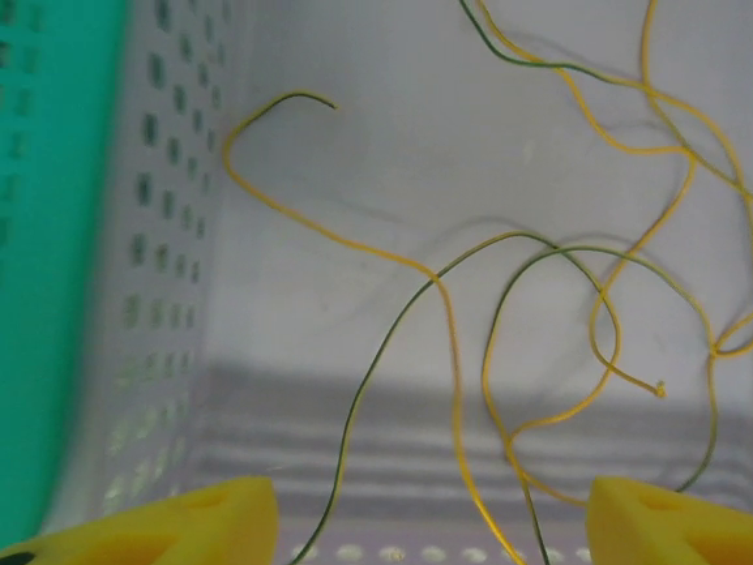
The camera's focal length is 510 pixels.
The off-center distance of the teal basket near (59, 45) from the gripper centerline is 6.3 centimeters left.
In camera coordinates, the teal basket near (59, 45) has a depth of 8.5 centimeters.
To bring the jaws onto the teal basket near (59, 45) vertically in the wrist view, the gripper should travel 7.6 centimeters up.
